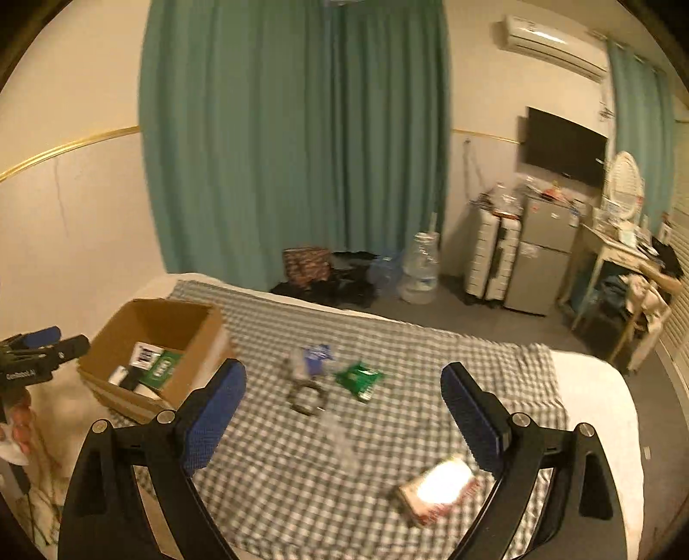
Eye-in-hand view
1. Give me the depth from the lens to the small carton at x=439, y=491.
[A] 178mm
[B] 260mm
B
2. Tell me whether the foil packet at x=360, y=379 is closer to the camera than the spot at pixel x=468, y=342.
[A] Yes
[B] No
A
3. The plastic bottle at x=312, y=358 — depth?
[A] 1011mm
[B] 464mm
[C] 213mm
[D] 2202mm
B
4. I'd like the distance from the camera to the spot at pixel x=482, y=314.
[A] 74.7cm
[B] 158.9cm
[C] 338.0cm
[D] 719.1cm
B
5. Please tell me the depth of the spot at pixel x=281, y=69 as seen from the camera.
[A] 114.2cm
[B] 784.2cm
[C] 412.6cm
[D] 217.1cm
A
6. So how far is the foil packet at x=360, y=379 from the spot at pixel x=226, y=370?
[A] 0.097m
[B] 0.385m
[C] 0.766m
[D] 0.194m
B
